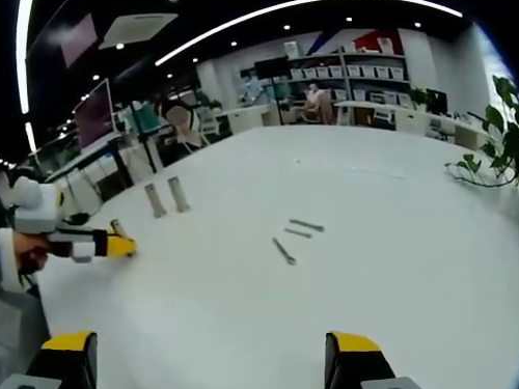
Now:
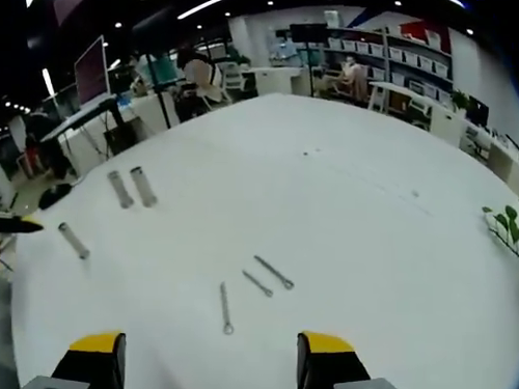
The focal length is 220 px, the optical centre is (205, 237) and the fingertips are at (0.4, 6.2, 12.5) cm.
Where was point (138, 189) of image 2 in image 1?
[174, 197]
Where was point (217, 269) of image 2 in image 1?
[253, 247]
